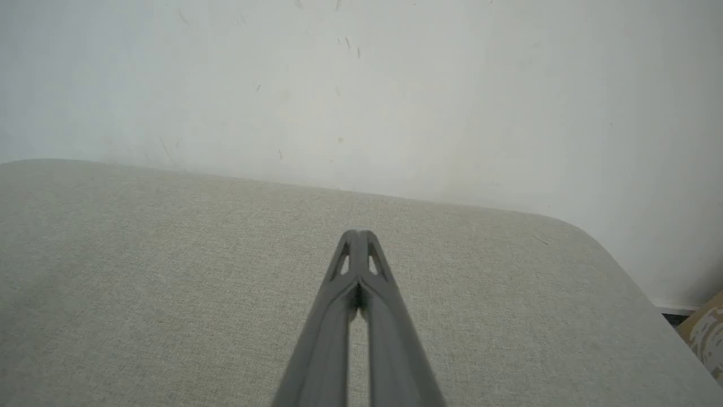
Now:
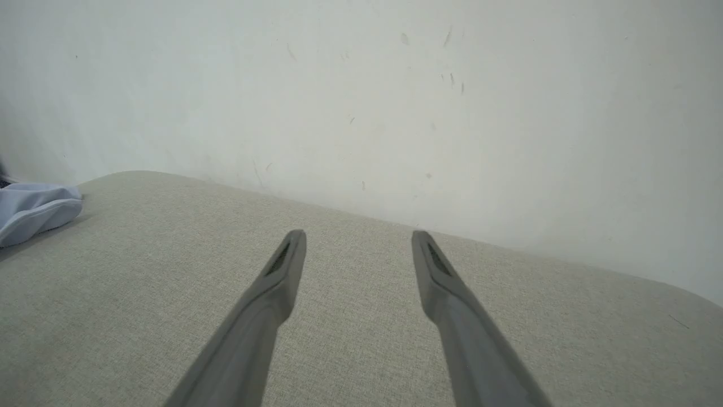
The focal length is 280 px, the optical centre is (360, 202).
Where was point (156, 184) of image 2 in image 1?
[48, 170]
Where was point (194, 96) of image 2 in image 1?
[82, 71]
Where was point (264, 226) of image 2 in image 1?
[171, 199]
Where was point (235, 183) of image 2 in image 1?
[145, 164]
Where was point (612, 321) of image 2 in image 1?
[484, 244]
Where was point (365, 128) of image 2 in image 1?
[274, 95]
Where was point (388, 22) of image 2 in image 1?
out of view
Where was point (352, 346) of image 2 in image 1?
[256, 289]
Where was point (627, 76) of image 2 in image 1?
[495, 37]
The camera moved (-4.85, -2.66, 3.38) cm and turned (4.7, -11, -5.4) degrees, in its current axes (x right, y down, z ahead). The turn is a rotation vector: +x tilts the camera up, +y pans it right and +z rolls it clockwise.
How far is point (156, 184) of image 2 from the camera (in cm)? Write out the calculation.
Same point in image 1: (48, 170)
Lens distortion: too large to triangulate
Estimated depth ≈ 52.0 cm
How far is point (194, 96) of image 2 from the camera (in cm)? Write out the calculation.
Same point in image 1: (82, 71)
Lens distortion: too large to triangulate
Estimated depth ≈ 61.4 cm
